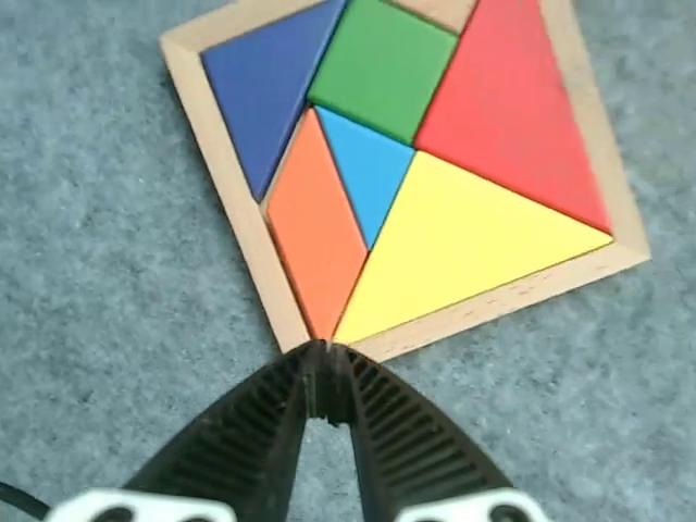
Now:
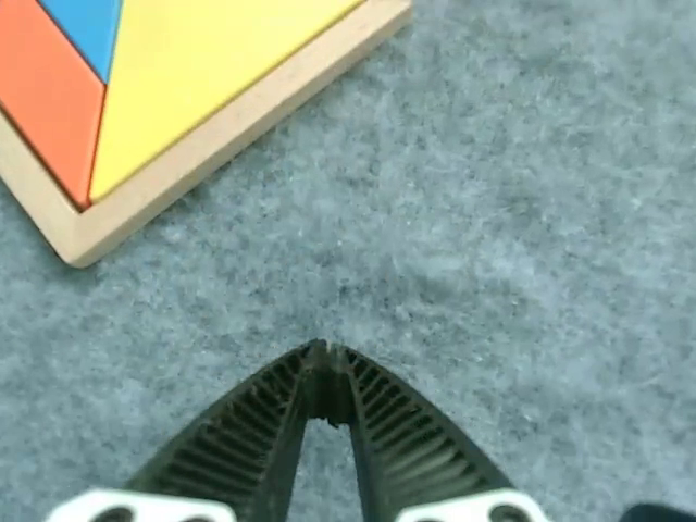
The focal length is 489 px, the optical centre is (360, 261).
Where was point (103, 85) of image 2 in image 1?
[367, 251]
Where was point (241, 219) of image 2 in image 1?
[436, 383]
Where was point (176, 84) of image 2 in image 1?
[427, 271]
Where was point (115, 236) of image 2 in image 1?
hidden
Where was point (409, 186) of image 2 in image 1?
[580, 403]
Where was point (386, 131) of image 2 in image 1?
[579, 349]
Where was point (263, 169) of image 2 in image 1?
[467, 347]
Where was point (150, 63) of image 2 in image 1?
[411, 245]
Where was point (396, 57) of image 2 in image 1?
[612, 287]
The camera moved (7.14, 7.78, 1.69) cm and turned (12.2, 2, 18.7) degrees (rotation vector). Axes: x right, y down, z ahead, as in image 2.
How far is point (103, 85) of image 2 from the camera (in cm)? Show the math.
Match in image 1: (367, 251)
Lens distortion: small
With the camera's turn undone = (367, 251) rotated by (-12.2, -2, -18.7) degrees = (364, 355)
Disparity in y = 355 - 85 = 270 px
Pixels from centre = 355 - 261 = 94 px
Depth = (focal length * move down - pixels from centre * move ahead) / disparity = (489 * 7.78 - 94 * 1.69) / 270 = (3804.42 - 158.86) / 270 = 3645.56 / 270 = 13.5 cm
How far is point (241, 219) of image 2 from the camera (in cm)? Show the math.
Match in image 1: (436, 383)
Lens distortion: small
With the camera's turn undone = (436, 383) rotated by (-12.2, -2, -18.7) degrees = (479, 467)
Disparity in y = 467 - 219 = 248 px
Pixels from centre = 467 - 261 = 206 px
Depth = (focal length * move down - pixels from centre * move ahead) / disparity = (489 * 7.78 - 206 * 1.69) / 248 = (3804.42 - 348.14) / 248 = 3456.28 / 248 = 13.9 cm
